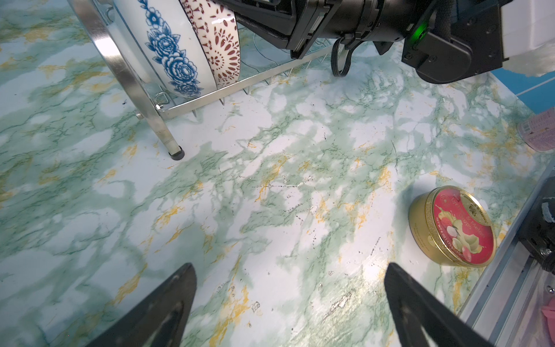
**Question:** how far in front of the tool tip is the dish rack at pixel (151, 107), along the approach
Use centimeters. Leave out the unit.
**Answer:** 11.3

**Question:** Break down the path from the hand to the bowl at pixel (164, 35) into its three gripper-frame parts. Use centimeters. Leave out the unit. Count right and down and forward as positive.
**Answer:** -9.6, -10.3, 11.7

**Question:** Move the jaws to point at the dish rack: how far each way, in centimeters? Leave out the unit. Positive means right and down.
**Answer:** -12.1, -5.1

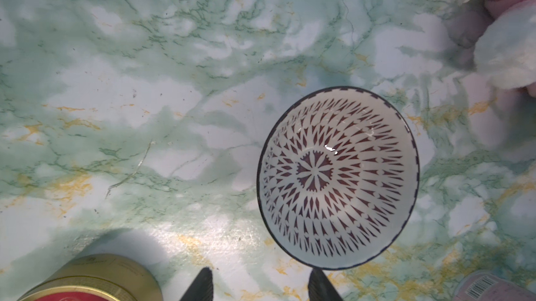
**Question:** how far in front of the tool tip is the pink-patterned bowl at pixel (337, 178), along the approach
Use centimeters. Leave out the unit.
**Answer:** 10.4

